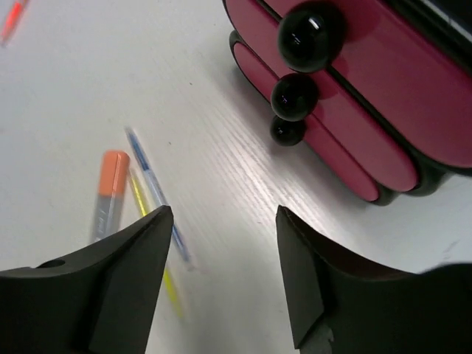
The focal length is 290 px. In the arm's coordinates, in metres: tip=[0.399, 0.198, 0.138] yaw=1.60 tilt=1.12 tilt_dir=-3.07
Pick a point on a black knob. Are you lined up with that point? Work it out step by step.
Black knob: pixel (293, 97)
Going straight down, the gripper lands at: (241, 229)
Gap right in the picture: about 0.040 m
Gap up in the picture: about 0.074 m
Picture right, in the arm's axes = (cos(yaw), sin(yaw)) = (cos(1.60), sin(1.60)) = (-0.029, 1.000)
Picture up, in the arm's axes = (-sin(yaw), cos(yaw)) = (-1.000, -0.029)
Move = gap right * picture right + gap up * picture up = 0.040 * (-0.029, 1.000) + 0.074 * (-1.000, -0.029) = (-0.075, 0.038) m
New position = tip + move = (0.399, 0.198) + (-0.075, 0.038) = (0.324, 0.236) m
Distance to move = sqrt((-0.075)^2 + 0.038^2) = 0.084 m
Lined up (within 0.02 m)? 0.084 >= 0.02, so no
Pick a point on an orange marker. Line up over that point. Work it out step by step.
Orange marker: pixel (115, 162)
Going straight down, the gripper lands at: (241, 229)
Gap right in the picture: about -0.118 m
Gap up in the picture: about 0.061 m
Picture right, in the arm's axes = (cos(yaw), sin(yaw)) = (cos(1.60), sin(1.60)) = (-0.029, 1.000)
Picture up, in the arm's axes = (-sin(yaw), cos(yaw)) = (-1.000, -0.029)
Move = gap right * picture right + gap up * picture up = -0.118 * (-0.029, 1.000) + 0.061 * (-1.000, -0.029) = (-0.058, -0.120) m
New position = tip + move = (0.399, 0.198) + (-0.058, -0.120) = (0.341, 0.078) m
Distance to move = sqrt((-0.058)^2 + (-0.120)^2) = 0.133 m
Lined up to begin with (within 0.02 m)? 0.133 >= 0.02, so no
